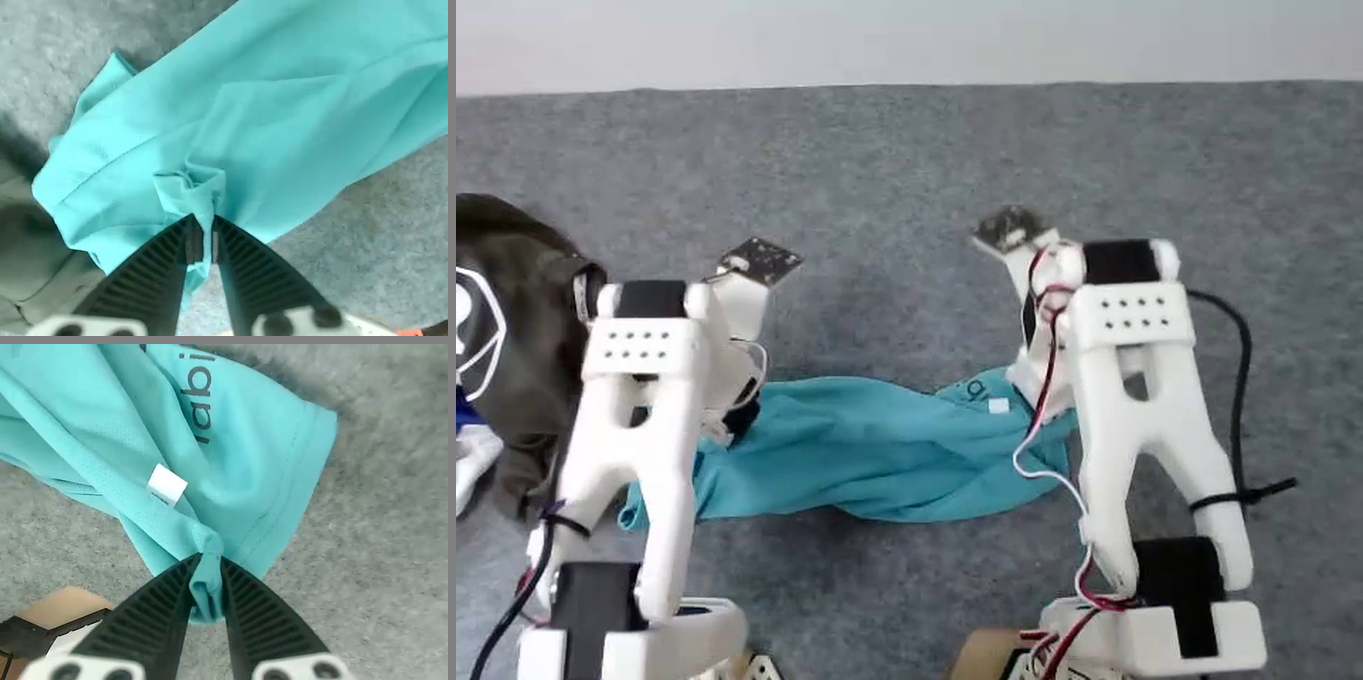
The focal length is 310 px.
how far between the teal shirt at (230,463) and the spot at (354,409)
No need to be exact.

7cm

Quick one: depth of the spot at (395,647)? No need to be exact.

24cm

Can you tell how far the spot at (354,409) is from the camera? No need to be exact.

17cm

Is the separation between the spot at (294,414) and the camera under 30cm?

yes

In this image, which is closer: the teal shirt at (230,463) or the spot at (420,614)?

the teal shirt at (230,463)

What's the depth to the spot at (178,451)? No need to be exact.

16cm

